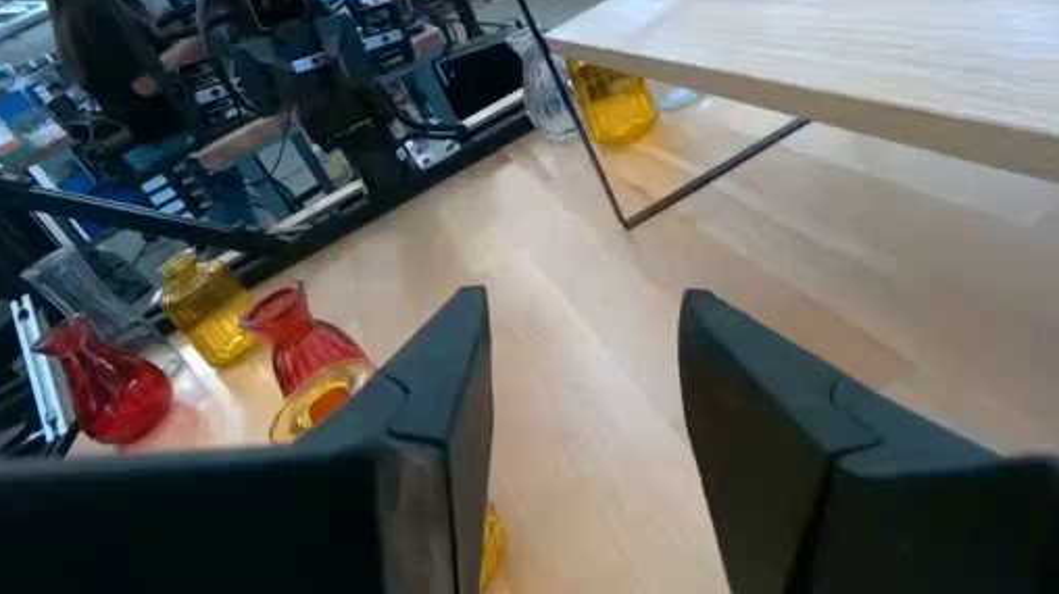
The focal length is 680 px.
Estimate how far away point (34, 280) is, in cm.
56.2
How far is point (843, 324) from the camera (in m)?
0.300
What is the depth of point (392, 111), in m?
0.737
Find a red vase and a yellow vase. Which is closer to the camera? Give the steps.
Red vase: pixel (119, 384), depth ≈ 52.6 cm
Yellow vase: pixel (620, 113), depth ≈ 58.7 cm
Compare the depths: 52.6 < 58.7
Closer to the camera: red vase
